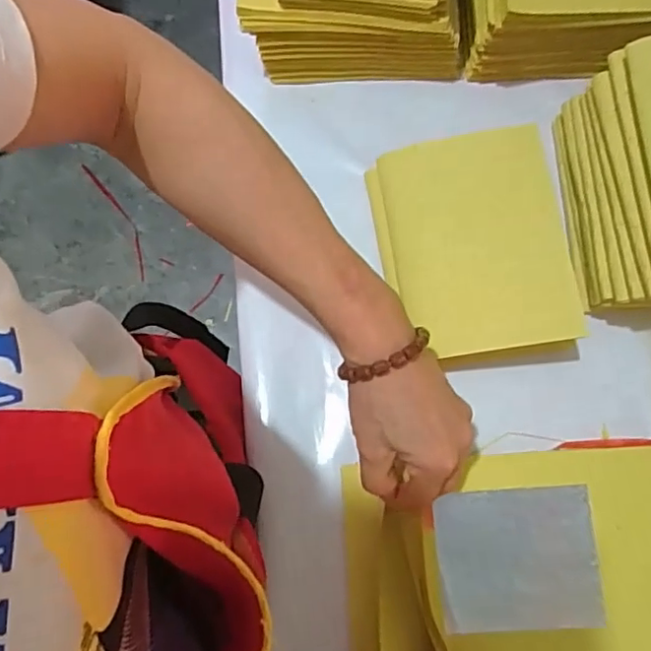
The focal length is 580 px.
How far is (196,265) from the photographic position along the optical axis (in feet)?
4.61

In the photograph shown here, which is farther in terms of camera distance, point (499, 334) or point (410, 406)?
point (499, 334)

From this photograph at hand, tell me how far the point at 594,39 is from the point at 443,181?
17.2 centimetres

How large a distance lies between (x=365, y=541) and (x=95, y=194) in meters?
1.33

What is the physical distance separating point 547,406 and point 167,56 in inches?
13.24

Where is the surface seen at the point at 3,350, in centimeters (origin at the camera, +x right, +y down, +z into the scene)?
(-8.8, 0.7, 16.0)

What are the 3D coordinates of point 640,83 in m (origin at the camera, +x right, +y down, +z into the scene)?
(0.206, -0.158, 0.380)

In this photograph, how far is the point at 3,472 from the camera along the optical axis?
148 mm

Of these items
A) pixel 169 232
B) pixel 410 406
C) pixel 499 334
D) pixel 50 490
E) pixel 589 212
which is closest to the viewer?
pixel 50 490

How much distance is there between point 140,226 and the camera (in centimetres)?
145.4

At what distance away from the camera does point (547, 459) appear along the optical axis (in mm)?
408

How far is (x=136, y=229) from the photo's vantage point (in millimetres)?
1459

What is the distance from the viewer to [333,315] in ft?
1.02

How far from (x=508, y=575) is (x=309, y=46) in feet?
1.35

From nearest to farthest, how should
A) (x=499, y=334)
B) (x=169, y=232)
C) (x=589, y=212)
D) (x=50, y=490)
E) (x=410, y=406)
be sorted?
(x=50, y=490)
(x=410, y=406)
(x=499, y=334)
(x=589, y=212)
(x=169, y=232)

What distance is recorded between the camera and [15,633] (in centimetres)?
14.5

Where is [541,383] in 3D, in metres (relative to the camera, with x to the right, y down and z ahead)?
(0.160, 0.043, 0.429)

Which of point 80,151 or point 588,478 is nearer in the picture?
point 588,478

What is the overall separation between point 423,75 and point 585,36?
12.3 centimetres

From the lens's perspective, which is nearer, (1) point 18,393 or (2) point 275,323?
(1) point 18,393

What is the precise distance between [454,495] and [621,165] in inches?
9.92

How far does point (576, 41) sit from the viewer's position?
1.463 feet

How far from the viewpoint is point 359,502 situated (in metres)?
0.40
